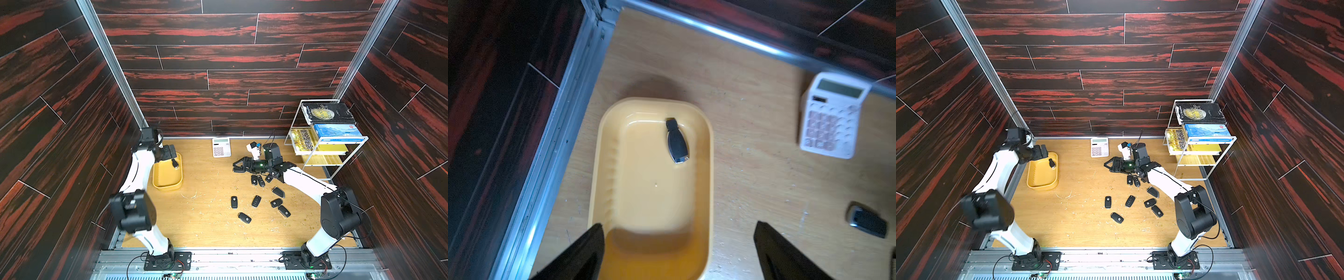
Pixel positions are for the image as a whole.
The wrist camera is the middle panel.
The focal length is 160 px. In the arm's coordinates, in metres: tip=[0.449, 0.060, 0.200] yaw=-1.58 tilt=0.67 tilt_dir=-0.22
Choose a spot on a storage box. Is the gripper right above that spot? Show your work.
Storage box: at (654, 204)
Spot straight below the gripper: (660, 192)
Gap right in the image: about -0.012 m
Gap up in the image: about -0.017 m
Image right, in the arm's axes = (cos(yaw), sin(yaw)) = (cos(-1.58), sin(-1.58)) = (-0.009, -1.000)
Image up, in the arm's axes = (-sin(yaw), cos(yaw)) = (1.000, -0.009)
Move = gap right * image right + gap up * image up = -0.012 * (-0.009, -1.000) + (-0.017) * (1.000, -0.009) = (-0.017, 0.012) m
New position = tip + move = (0.449, 0.060) + (-0.017, 0.012) = (0.432, 0.072) m
Length of the move = sqrt((-0.017)^2 + 0.012^2) = 0.021 m
Lined up (within 0.02 m)? 0.021 >= 0.02, so no
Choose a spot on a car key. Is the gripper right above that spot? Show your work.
Car key: at (676, 141)
Spot straight below the gripper: (660, 192)
Gap right in the image: about 0.025 m
Gap up in the image: about 0.084 m
Image right, in the arm's axes = (cos(yaw), sin(yaw)) = (cos(-1.58), sin(-1.58)) = (-0.009, -1.000)
Image up, in the arm's axes = (-sin(yaw), cos(yaw)) = (1.000, -0.009)
Move = gap right * image right + gap up * image up = 0.025 * (-0.009, -1.000) + 0.084 * (1.000, -0.009) = (0.084, -0.026) m
New position = tip + move = (0.449, 0.060) + (0.084, -0.026) = (0.533, 0.034) m
Length of the move = sqrt(0.084^2 + (-0.026)^2) = 0.088 m
Lined up (within 0.02 m)? 0.088 >= 0.02, so no
